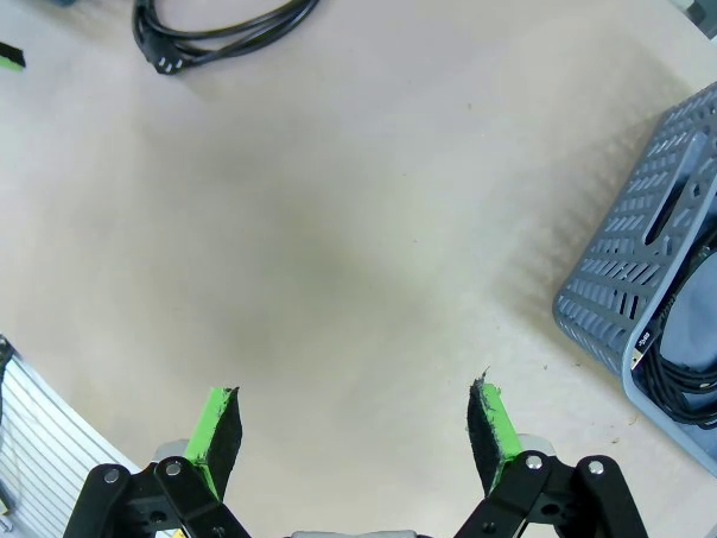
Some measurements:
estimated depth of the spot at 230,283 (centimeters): 29.5
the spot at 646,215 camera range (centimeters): 20.3
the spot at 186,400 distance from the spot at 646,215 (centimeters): 34.2
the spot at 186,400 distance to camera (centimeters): 30.8
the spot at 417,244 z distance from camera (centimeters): 28.1
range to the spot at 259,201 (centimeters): 28.8
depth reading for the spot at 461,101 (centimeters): 26.9
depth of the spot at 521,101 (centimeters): 26.5
